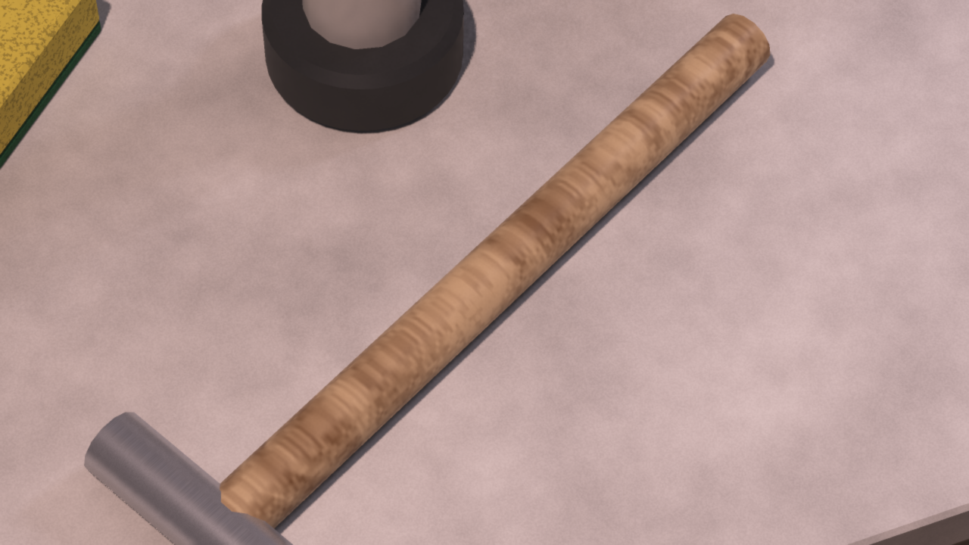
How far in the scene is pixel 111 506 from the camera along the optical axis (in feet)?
2.88

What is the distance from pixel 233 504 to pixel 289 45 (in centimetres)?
19.9

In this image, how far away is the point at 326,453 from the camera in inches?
34.18

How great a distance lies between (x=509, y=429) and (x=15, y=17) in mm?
260

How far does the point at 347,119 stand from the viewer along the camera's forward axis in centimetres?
96.4

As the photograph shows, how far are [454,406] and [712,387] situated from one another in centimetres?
9.8

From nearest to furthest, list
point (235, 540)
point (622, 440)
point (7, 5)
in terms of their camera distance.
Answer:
point (235, 540), point (622, 440), point (7, 5)

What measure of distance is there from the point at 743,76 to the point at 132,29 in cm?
25.2

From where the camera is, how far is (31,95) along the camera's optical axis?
96.0 cm

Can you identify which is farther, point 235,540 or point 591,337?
point 591,337

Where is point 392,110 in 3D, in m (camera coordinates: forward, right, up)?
(0.961, -0.037, 0.064)

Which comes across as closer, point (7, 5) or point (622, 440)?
point (622, 440)

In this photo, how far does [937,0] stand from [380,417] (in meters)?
0.31

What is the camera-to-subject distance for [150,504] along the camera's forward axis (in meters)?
0.86

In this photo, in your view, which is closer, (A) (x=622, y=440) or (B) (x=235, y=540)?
(B) (x=235, y=540)

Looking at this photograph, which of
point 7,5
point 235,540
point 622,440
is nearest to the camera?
point 235,540

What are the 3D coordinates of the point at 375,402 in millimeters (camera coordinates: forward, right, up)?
(879, -39, -47)

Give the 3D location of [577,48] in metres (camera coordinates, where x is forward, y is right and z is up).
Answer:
(0.999, 0.039, 0.093)

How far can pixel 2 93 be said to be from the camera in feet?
3.08

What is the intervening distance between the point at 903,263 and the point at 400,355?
205mm

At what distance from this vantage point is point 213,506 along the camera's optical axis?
2.787ft

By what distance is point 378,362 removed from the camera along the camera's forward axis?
88.4cm

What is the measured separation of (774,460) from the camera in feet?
2.93
